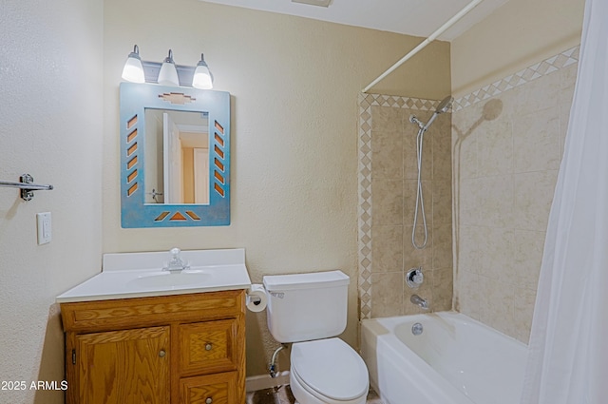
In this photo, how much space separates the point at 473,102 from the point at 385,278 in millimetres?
1384

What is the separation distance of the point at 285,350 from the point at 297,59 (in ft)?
6.33

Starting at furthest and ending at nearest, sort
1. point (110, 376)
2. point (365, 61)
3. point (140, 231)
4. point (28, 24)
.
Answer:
point (365, 61)
point (140, 231)
point (110, 376)
point (28, 24)

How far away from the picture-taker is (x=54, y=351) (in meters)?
1.31

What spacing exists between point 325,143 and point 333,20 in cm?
84

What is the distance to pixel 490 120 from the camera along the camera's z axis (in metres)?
2.05

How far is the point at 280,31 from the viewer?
206cm

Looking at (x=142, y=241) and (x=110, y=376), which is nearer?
(x=110, y=376)

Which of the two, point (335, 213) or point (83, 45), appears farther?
point (335, 213)

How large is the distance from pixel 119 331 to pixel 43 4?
1.38 meters

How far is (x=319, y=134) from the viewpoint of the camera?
6.95ft

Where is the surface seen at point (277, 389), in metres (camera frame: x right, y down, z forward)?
(-0.17, 1.20, 2.01)

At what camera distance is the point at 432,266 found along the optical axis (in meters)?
2.31

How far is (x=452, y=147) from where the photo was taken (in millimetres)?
2344

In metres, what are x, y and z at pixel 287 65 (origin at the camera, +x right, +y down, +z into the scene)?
(-0.11, -0.90, 2.07)

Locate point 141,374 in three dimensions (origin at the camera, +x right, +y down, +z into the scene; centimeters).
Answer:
(-74, 78, 141)

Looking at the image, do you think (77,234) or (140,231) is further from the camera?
(140,231)

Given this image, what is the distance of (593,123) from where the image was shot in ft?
2.24

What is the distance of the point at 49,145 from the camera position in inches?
51.4

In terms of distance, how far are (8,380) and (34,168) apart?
731mm

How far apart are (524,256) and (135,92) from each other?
8.04ft

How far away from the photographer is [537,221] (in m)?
1.75

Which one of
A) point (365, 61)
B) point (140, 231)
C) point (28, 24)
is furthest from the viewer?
point (365, 61)
